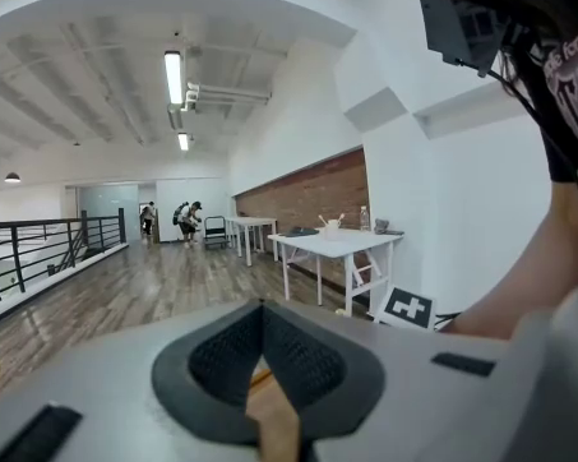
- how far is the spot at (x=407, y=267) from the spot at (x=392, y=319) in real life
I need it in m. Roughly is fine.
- I get 1.17 m.
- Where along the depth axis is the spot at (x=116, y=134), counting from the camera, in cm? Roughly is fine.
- Estimated at 388 cm.
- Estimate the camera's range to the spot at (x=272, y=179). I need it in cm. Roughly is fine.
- About 302 cm from the camera.
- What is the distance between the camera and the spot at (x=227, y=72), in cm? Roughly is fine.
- Approximately 242 cm.
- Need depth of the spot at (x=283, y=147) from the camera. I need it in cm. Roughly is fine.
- About 251 cm.
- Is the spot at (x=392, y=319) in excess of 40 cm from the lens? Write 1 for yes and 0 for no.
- 0
